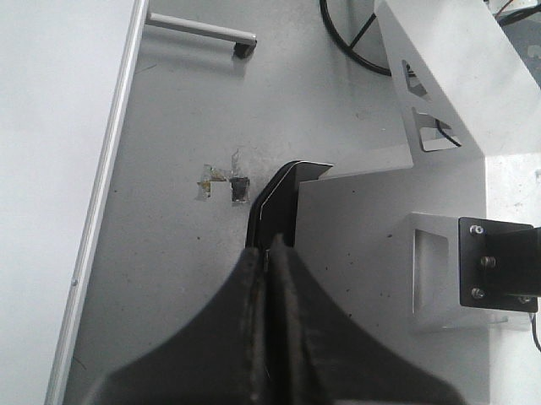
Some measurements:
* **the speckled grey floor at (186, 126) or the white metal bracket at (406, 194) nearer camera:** the white metal bracket
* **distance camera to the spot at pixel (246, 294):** 3.1 inches
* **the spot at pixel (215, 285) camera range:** 40.6 inches
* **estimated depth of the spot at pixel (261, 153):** 44.4 inches
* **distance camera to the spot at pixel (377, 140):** 47.2 inches
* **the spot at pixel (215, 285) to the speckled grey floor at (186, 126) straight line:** 16.7 inches
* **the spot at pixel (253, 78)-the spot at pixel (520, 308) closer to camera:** the spot at pixel (520, 308)
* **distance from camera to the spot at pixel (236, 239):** 41.9 inches
